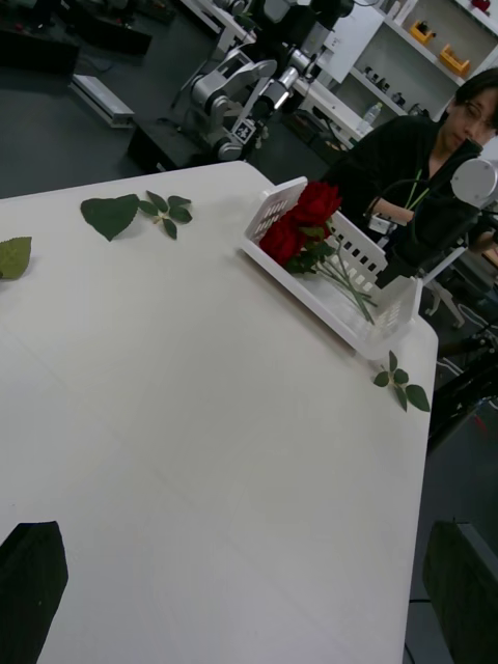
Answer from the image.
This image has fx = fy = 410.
Point (313,525) and the red flowers at (300,222) differ in depth, and the closer of them is point (313,525).
In this image, the depth of point (320,627) is roughly 0.40 m.
The depth gap between point (260,48) and the farther point (349,50) is 0.55 m.
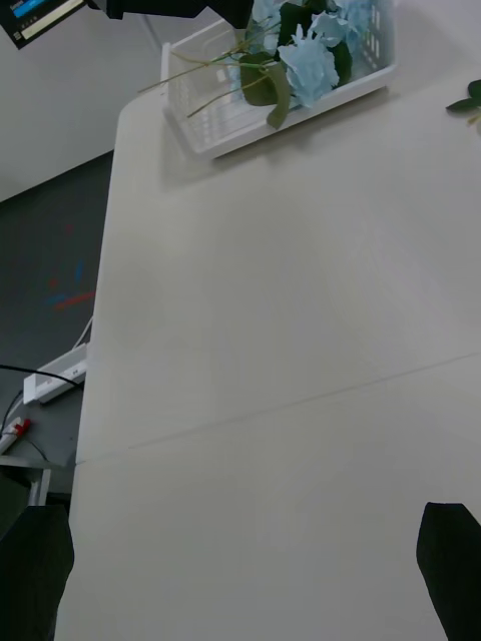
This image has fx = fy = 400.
Point (345,301) and the blue flowers at (310,63) differ in depth, and the closer of them is point (345,301).
In this image, the depth of point (147,189) is roughly 0.71 m.
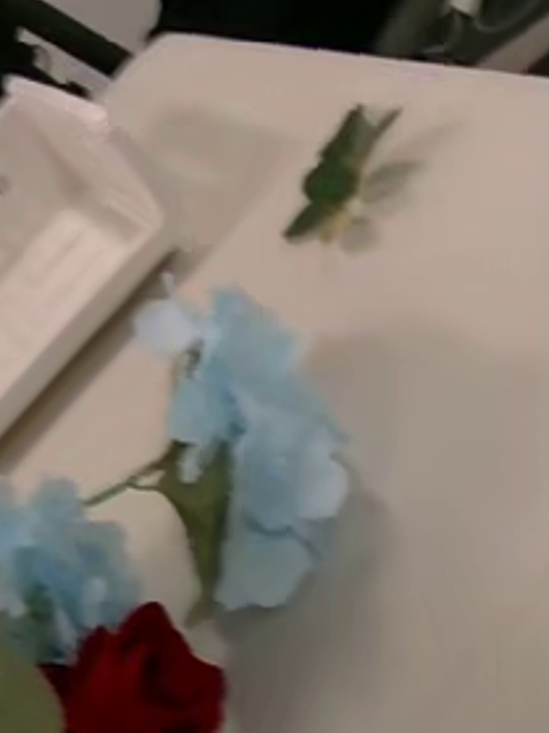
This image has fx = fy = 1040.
Point (166,395) and point (437,563) differ in depth, and the closer of them is point (437,563).
In this image, the depth of point (547,101) is roughly 0.62 m.
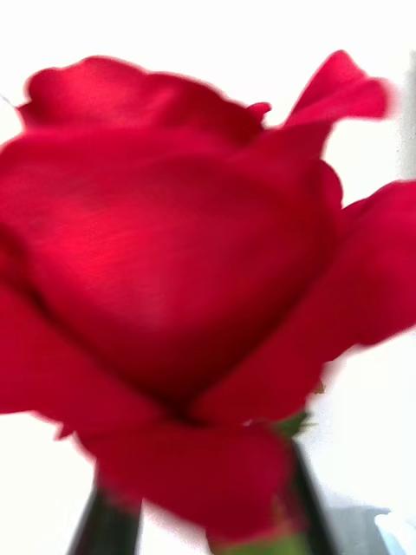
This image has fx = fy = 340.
In this image, the depth of point (353,388) is roughly 0.12 m.
